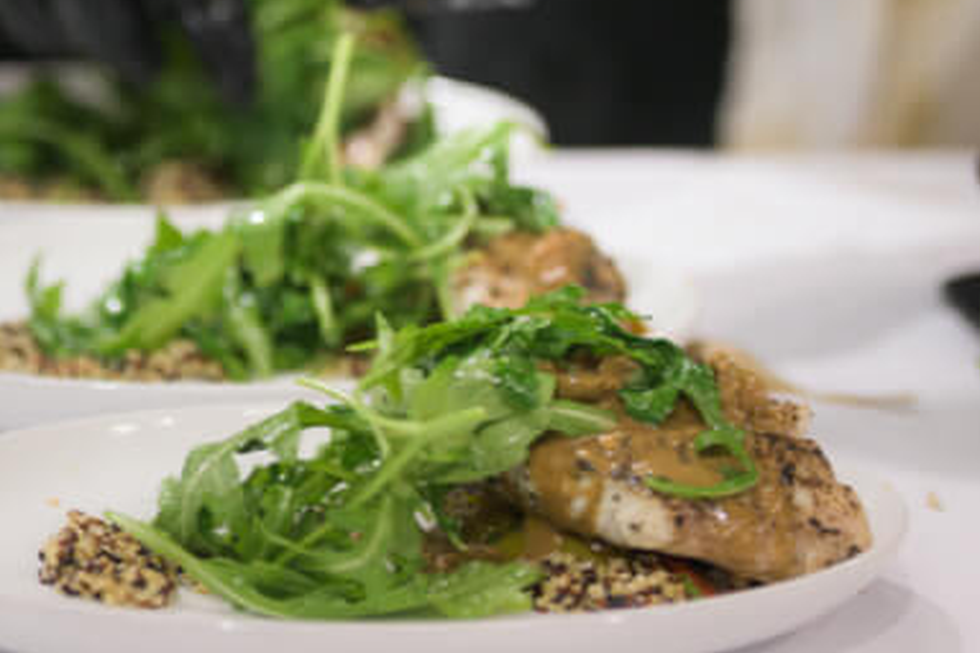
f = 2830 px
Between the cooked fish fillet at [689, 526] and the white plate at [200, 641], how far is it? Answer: 13.5 centimetres
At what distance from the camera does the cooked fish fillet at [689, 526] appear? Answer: 75.2 centimetres
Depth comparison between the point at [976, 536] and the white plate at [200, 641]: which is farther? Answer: The point at [976, 536]
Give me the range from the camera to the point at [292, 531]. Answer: 77.5 centimetres
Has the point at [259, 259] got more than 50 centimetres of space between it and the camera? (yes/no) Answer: Yes
